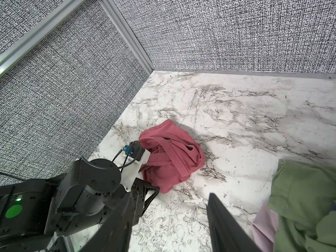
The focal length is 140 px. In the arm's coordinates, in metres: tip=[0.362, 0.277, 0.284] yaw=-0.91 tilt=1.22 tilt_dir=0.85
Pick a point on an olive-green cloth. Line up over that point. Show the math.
Olive-green cloth: at (302, 196)
Spot straight below the gripper: (232, 232)
Offset right in the image: about 0.121 m
Offset up in the image: about 0.032 m
Image right, in the arm's axes = (cos(yaw), sin(yaw)) = (cos(-0.91), sin(-0.91)) = (0.614, -0.790)
Image up, in the arm's axes = (-sin(yaw), cos(yaw)) = (0.790, 0.614)
Move = offset right * image right + offset up * image up = 0.121 * (0.614, -0.790) + 0.032 * (0.790, 0.614) = (0.100, -0.076) m
Target = tip + move = (0.362, 0.277) + (0.100, -0.076) = (0.462, 0.201) m
Length of the move = sqrt(0.100^2 + (-0.076)^2) = 0.126 m
Lined up already (within 0.02 m)? 0.126 >= 0.02, so no
